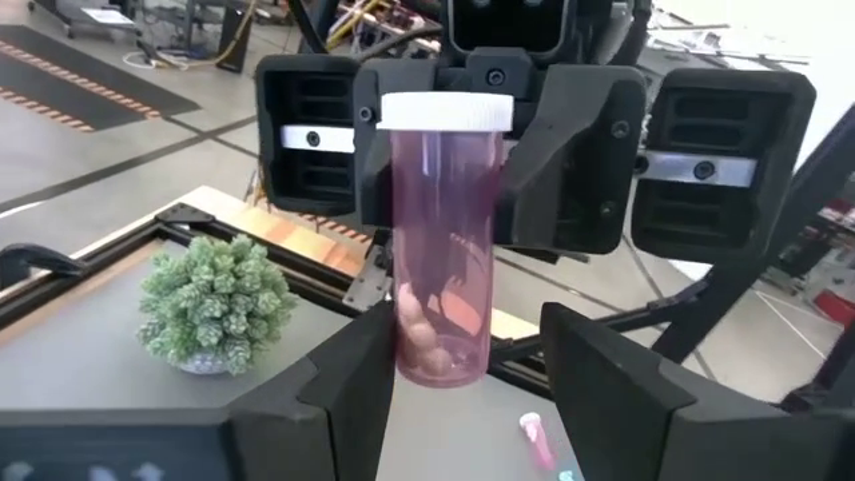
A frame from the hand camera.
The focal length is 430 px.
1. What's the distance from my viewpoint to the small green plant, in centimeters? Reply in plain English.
Roughly 39.2 centimetres.
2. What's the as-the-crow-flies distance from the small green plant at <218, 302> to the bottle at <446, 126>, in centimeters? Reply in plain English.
Straight line: 37.6 centimetres.
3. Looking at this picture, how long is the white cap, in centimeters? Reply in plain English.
It's 2.6 centimetres long.
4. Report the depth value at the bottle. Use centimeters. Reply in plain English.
8.1 centimetres from the camera.
